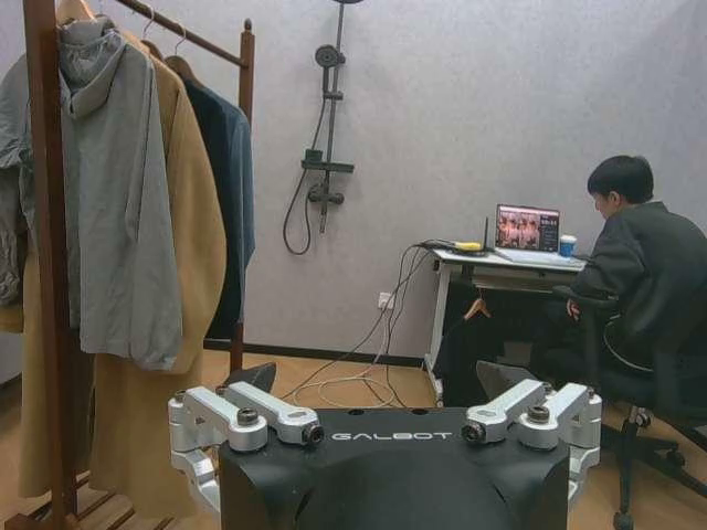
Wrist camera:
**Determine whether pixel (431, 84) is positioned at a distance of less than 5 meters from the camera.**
Yes

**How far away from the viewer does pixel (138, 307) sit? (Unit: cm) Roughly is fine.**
The distance between the lens and pixel (138, 307) is 89 centimeters.

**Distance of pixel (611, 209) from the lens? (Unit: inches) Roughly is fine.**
The z-distance from the camera to pixel (611, 209) is 65 inches.

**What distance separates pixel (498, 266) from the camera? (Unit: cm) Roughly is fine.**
From the viewpoint of this photo, pixel (498, 266) is 196 centimeters away.

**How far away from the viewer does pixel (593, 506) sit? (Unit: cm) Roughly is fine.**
In camera coordinates, pixel (593, 506) has a depth of 158 centimeters.

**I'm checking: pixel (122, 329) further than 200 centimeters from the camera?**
No

